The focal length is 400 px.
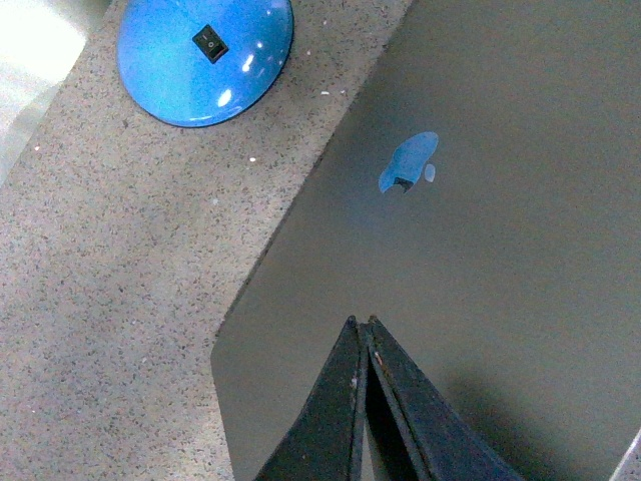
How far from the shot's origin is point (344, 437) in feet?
0.205

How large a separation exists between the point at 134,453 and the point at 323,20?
0.330m

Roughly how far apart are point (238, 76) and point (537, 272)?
0.238 m

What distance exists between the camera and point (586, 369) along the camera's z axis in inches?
3.52

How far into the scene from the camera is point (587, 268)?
0.322ft

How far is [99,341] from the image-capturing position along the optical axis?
290 millimetres

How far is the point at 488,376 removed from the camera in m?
0.107

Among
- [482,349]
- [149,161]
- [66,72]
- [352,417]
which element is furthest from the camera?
[66,72]

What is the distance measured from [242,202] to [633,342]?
0.234 metres

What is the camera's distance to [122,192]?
0.992 feet

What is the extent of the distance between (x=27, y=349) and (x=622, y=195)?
374 millimetres

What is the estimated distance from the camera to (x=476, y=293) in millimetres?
121

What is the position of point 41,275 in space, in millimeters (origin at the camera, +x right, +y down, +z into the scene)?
(-217, 22, 309)

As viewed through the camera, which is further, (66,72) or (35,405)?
(66,72)

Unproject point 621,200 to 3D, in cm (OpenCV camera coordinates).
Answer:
(7.5, -1.1, 9.9)

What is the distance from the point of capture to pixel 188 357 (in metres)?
0.272

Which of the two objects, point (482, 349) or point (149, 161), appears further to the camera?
point (149, 161)

